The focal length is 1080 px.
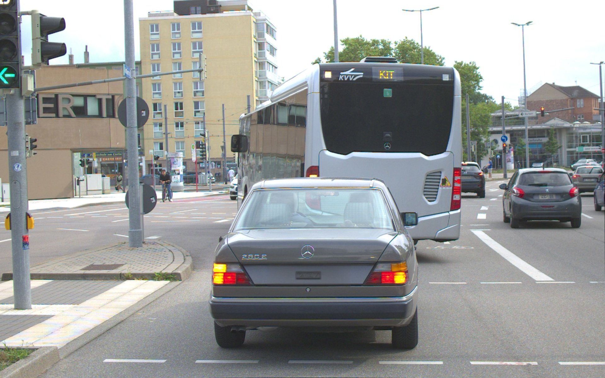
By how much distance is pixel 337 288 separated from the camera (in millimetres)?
7834

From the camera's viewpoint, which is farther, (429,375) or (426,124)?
(426,124)

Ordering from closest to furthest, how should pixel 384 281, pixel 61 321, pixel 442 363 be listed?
1. pixel 384 281
2. pixel 442 363
3. pixel 61 321

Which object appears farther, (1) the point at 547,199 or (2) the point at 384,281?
(1) the point at 547,199

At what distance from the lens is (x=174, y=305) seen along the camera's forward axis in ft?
40.3

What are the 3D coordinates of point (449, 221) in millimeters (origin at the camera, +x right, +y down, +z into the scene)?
(2318, 571, 16840)

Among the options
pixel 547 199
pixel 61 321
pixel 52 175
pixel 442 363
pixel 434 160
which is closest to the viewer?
pixel 442 363

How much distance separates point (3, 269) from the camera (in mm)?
16883

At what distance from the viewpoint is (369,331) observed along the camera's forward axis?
780 centimetres

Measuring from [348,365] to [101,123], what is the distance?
2229 inches

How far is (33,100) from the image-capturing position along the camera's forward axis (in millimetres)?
46903

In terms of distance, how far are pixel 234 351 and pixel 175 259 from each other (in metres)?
8.74

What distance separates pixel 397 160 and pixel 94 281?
16.6ft

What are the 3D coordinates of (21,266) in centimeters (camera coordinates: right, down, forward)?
(-449, 131, 1740)

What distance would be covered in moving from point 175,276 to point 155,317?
3.12 metres

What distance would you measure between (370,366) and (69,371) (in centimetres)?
230

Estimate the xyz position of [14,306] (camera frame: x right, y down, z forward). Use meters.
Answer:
(-3.16, 1.34, 11.91)

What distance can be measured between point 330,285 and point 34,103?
135ft

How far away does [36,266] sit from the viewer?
17.4 meters

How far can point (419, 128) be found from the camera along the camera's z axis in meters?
16.8

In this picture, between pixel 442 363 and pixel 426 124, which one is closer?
pixel 442 363

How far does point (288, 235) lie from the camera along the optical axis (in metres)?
8.41

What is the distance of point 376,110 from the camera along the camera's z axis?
1669cm
